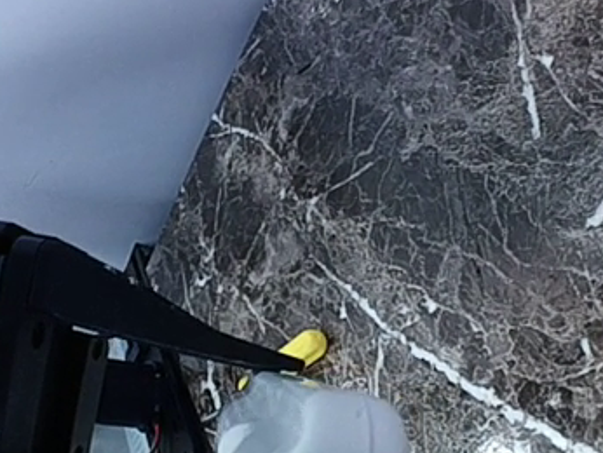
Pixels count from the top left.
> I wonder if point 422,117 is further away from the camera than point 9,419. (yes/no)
yes
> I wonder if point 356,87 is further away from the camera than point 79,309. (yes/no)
yes
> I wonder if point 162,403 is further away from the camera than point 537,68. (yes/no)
yes
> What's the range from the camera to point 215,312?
approx. 494 mm
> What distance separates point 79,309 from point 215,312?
approx. 348 mm
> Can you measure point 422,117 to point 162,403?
approx. 340 mm
